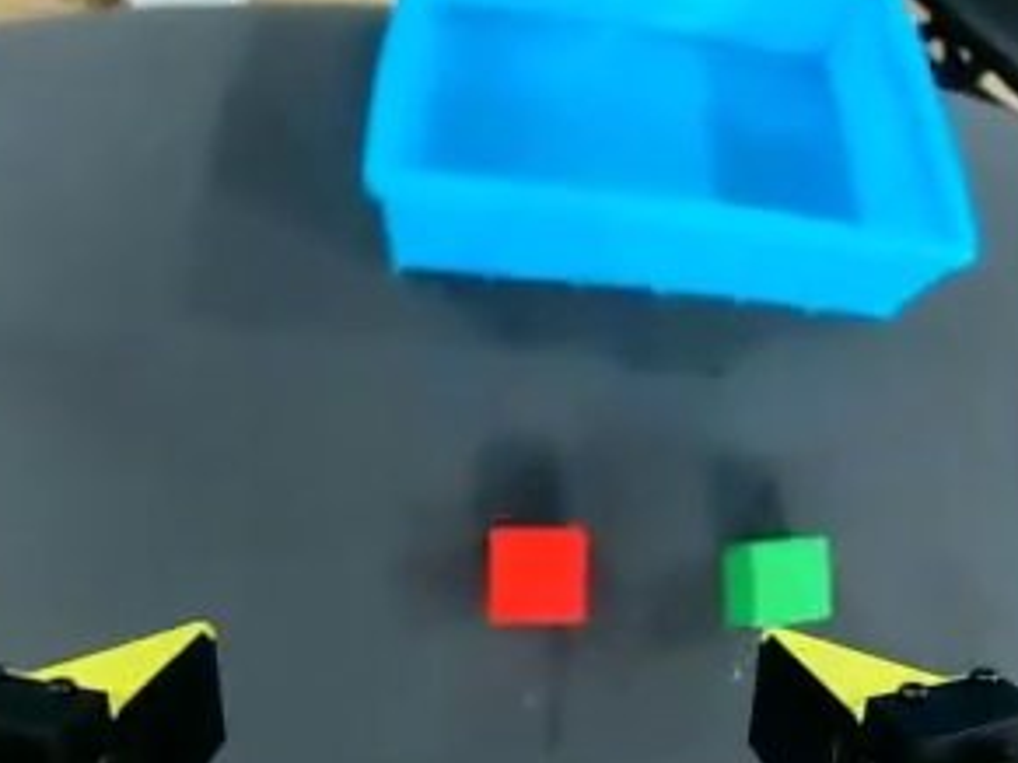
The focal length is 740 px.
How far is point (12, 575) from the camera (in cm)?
24.0
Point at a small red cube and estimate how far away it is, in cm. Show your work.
Pixel: (536, 568)
Edges: (536, 526), (536, 628)
Apparent size = 628 - 526 = 102 px
Physical size ≈ 3.3 cm
Distance from the camera = focal length · physical size / apparent size = 740 · 3.3 / 102 = 23.9 cm
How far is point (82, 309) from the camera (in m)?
0.278
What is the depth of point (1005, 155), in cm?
34.5
